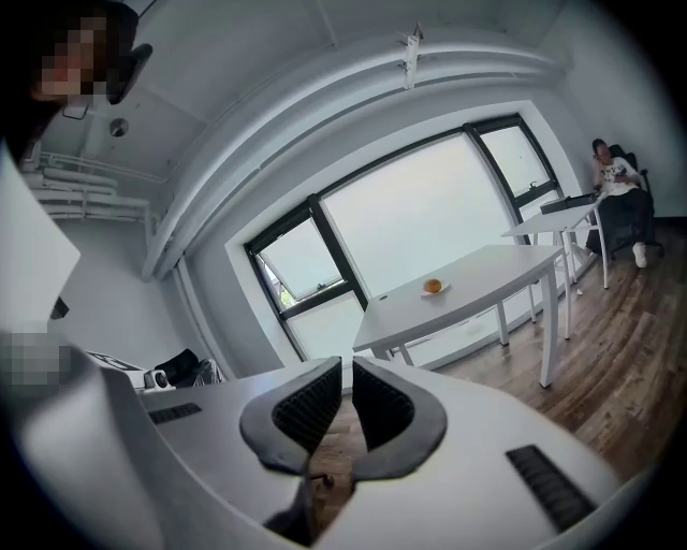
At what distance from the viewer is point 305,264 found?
5.354 feet

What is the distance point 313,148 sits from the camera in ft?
3.44

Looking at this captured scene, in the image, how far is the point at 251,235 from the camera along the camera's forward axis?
4.909 ft

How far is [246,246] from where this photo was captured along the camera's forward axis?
1.58 metres

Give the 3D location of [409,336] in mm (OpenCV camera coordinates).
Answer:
(209, 207, 501)

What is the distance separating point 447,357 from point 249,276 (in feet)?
6.29

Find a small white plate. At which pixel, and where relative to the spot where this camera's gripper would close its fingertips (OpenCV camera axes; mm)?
(442,290), offset (418, 16, 528)

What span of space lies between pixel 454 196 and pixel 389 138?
0.75 metres

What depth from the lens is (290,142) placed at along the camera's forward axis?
0.92 m

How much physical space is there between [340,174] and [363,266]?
829 millimetres

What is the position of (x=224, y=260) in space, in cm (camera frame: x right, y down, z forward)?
(-118.2, -13.7, 135.5)

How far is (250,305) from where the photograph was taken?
1.36m

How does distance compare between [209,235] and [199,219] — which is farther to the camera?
[209,235]

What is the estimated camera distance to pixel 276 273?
1.71 meters

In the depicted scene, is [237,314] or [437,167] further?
[237,314]

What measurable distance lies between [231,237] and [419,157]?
186.8 centimetres

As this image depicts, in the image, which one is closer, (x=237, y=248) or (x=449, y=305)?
(x=449, y=305)

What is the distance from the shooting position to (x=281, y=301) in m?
1.70
